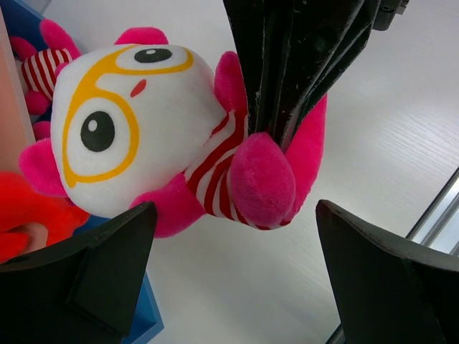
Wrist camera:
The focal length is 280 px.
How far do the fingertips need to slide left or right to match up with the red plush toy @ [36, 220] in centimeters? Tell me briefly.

19.4 centimeters to the left, more or less.

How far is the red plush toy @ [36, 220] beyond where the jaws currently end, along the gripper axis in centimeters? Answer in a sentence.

That'd be 5.5 centimeters.

